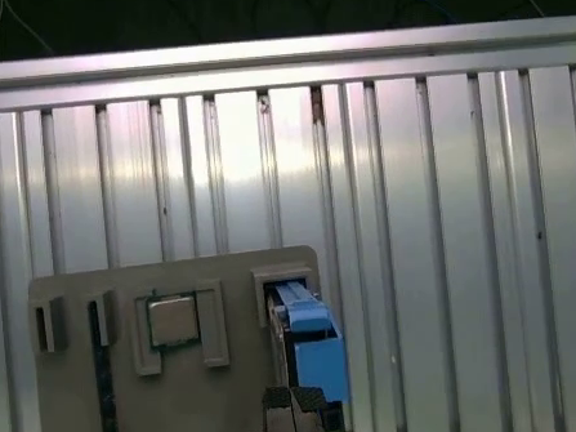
### For the chip to reach the disk, which depth direction relative to the camera is needed: farther or closer?
closer

### Is the chip too wide for fingers limited to a 60 mm opening?
no

### Compared with the disk, is the holder at (177, 408) closer to the camera or farther from it?
farther

